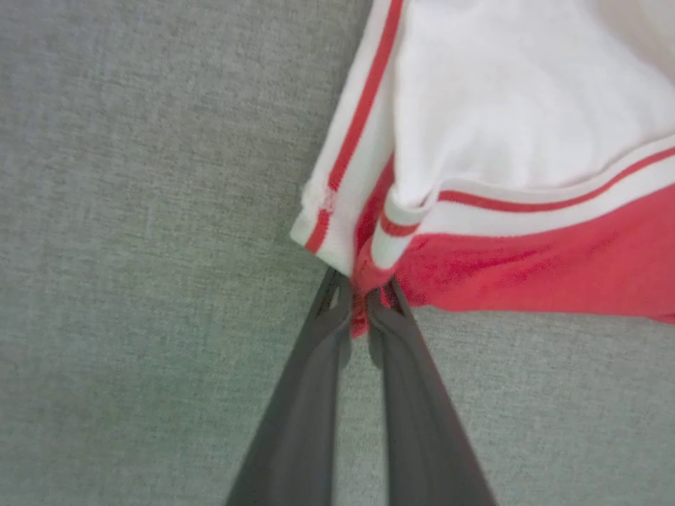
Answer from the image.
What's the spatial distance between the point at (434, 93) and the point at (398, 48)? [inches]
0.7
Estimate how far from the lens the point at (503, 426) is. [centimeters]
13.1
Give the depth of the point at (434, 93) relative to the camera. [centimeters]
9.5
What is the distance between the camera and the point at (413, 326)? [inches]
3.0
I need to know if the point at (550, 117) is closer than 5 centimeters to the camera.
no
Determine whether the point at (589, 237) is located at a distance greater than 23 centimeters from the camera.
no
